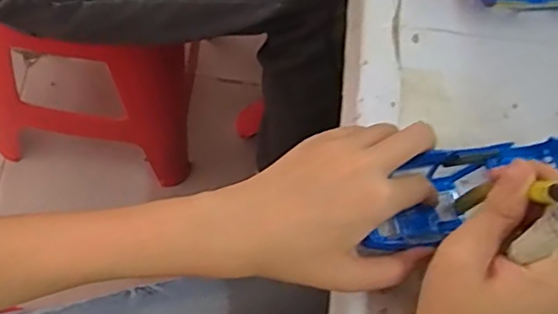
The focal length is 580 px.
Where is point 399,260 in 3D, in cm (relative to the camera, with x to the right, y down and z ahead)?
(6.2, 5.5, 31.9)

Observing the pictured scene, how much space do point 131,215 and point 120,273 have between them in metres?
0.032

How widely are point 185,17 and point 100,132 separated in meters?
0.358

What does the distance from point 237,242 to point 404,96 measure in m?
0.161

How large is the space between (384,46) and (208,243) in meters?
0.189

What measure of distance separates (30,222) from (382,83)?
0.781 feet

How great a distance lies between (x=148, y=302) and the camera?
517 mm

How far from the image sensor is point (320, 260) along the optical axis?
30.2 cm

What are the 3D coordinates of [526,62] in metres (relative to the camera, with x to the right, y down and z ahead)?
(0.158, -0.061, 0.411)

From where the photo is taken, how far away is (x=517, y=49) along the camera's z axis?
1.357 feet

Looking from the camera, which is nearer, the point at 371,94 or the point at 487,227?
the point at 487,227

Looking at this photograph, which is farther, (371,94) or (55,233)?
(371,94)

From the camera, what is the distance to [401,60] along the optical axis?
399 millimetres

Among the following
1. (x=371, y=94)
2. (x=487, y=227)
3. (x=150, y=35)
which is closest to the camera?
(x=487, y=227)

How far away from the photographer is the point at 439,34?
0.409 meters

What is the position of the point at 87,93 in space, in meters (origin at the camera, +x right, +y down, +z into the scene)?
(-0.383, -0.128, 1.113)

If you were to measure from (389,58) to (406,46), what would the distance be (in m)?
0.015

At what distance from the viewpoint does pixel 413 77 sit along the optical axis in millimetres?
395

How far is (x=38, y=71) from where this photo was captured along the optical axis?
111.2cm

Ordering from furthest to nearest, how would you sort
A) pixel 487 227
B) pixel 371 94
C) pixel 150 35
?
pixel 150 35 → pixel 371 94 → pixel 487 227

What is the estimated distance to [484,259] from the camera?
0.283 metres

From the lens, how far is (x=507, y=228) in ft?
0.925
